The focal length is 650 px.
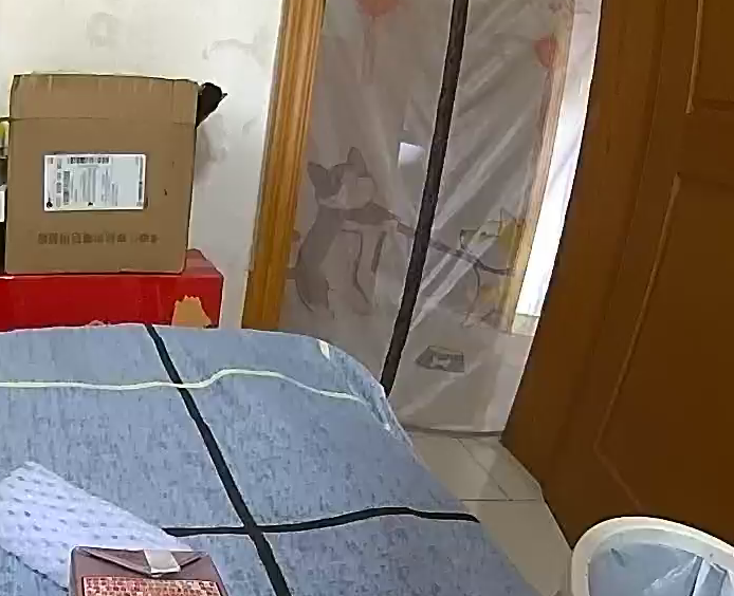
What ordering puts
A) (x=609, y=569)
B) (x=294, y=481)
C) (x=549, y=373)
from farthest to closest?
(x=549, y=373), (x=609, y=569), (x=294, y=481)

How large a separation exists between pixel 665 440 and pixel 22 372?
107.4 centimetres

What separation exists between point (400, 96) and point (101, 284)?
824 mm

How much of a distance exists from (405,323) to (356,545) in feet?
4.074

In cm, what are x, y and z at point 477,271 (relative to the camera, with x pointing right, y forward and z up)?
(26.7, 156.8, 7.4)

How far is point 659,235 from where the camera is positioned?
4.097 feet

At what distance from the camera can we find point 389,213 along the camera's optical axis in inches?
56.74

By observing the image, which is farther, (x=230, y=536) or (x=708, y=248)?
(x=708, y=248)

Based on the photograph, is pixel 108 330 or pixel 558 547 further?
pixel 558 547

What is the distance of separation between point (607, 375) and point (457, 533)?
1.122m

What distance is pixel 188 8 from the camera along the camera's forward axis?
0.912 metres

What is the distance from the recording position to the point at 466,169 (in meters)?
1.478

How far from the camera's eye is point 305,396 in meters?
0.452

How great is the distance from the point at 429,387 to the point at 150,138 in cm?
103.7

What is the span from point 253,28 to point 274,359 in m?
0.656

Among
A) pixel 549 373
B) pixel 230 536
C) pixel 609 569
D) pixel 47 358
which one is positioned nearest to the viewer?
pixel 230 536

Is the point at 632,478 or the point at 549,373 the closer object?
the point at 632,478

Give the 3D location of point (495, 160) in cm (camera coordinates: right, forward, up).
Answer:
(30.9, 149.8, 33.4)

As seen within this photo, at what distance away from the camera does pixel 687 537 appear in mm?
423

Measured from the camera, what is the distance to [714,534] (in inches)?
35.46

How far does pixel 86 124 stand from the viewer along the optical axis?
29.17 inches

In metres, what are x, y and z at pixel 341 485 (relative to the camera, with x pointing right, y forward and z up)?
(-0.013, 0.352, -0.104)

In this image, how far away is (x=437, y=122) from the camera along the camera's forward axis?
141.6cm
